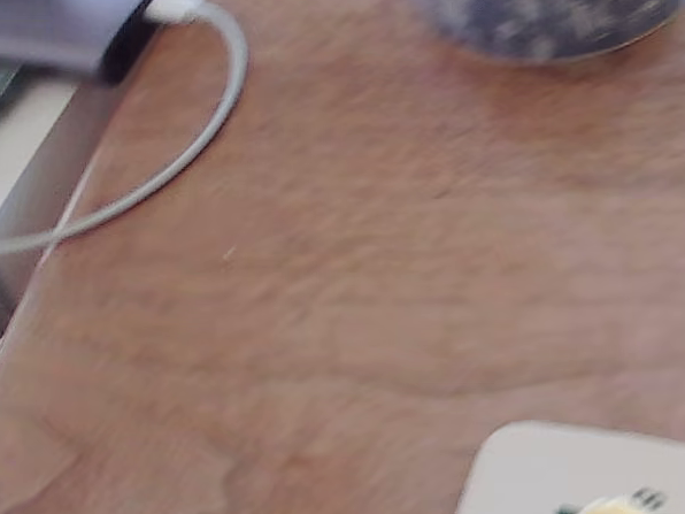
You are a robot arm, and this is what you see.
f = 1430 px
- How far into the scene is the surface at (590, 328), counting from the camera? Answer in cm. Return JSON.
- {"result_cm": 33.0}
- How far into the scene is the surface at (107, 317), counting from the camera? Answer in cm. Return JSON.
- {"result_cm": 37.4}
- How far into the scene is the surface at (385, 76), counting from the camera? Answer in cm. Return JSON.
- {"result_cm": 39.9}
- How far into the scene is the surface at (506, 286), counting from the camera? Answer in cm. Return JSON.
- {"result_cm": 34.4}
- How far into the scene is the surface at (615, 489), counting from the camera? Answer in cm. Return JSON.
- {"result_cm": 30.1}
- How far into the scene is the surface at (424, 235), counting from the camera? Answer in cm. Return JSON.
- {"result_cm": 36.0}
